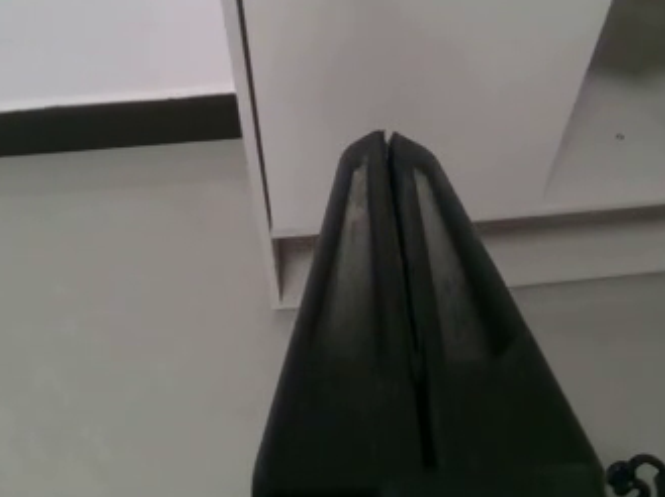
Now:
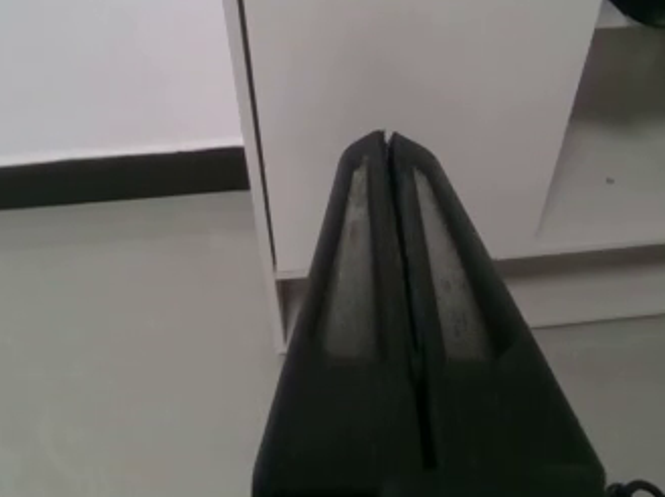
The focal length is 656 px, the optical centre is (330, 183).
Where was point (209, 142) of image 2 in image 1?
[200, 89]
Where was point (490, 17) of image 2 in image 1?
out of view
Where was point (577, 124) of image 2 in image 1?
[589, 80]
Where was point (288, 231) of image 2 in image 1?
[284, 192]
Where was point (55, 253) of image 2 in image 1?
[43, 204]
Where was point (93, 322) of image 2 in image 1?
[85, 276]
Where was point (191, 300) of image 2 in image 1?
[184, 253]
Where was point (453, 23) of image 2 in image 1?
out of view
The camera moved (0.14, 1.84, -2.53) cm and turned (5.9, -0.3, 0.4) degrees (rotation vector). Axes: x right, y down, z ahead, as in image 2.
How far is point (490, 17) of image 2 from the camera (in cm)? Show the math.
In image 1: out of view, so can't triangulate
Estimated depth ≈ 37.8 cm
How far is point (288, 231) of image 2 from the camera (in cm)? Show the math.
In image 1: (284, 192)
Lens distortion: small
Corrected for the turn = (284, 192) rotated by (-5.9, 0.3, -0.4) degrees = (287, 260)
Disparity in y = 260 - 231 = 29 px
Pixels from centre = 260 - 183 = 77 px
Depth = (focal length * move down - pixels from centre * move ahead) / disparity = (656 * 1.84 - 77 * (-2.53)) / 29 = (1207.04 - (-194.81)) / 29 = 1401.85 / 29 = 48.3 cm
